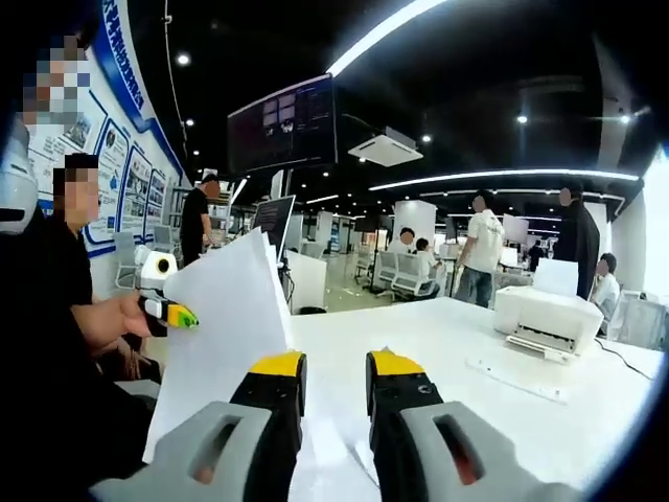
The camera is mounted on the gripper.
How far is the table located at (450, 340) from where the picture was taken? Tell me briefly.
Roughly 0.55 meters from the viewpoint.
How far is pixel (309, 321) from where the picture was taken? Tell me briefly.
Roughly 0.63 meters from the viewpoint.
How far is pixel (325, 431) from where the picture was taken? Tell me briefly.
Roughly 0.22 meters from the viewpoint.
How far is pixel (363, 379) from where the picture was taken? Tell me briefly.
Roughly 0.36 meters from the viewpoint.
